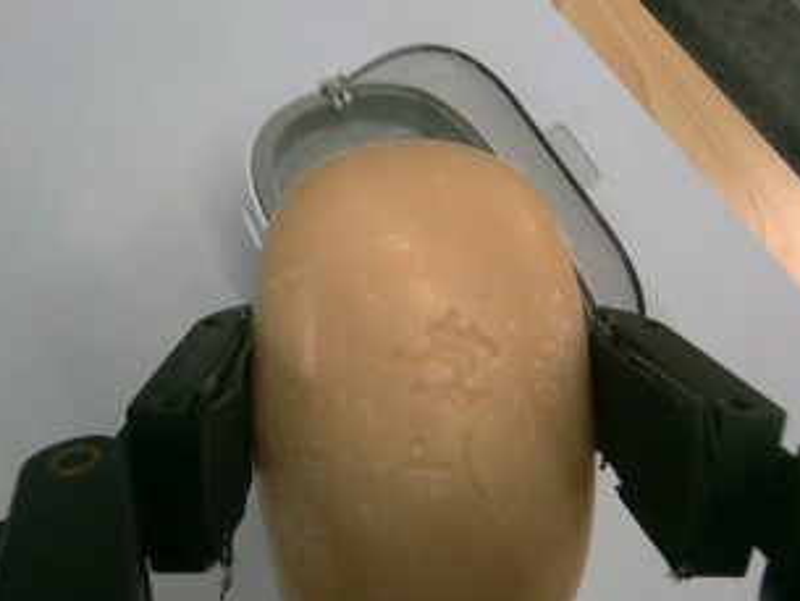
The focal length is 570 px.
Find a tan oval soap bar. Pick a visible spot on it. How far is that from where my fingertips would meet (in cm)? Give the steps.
Where the fingertips would meet: pixel (421, 347), depth ≈ 11.2 cm
Tan oval soap bar: pixel (426, 423), depth ≈ 7.7 cm
Ahead = object depth - fingertip depth = 7.7 - 11.2 = -3.5 cm
Right of the fingertips ≈ -0.2 cm
Down from the fingertips ≈ 0.8 cm
Distance = √(ahead² + right² + down²) = √((-3.5)² + (-0.2)² + 0.8²) = 3.6 cm
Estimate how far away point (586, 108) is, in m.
0.24
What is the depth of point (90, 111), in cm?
21.6
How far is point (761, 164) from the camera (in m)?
0.27
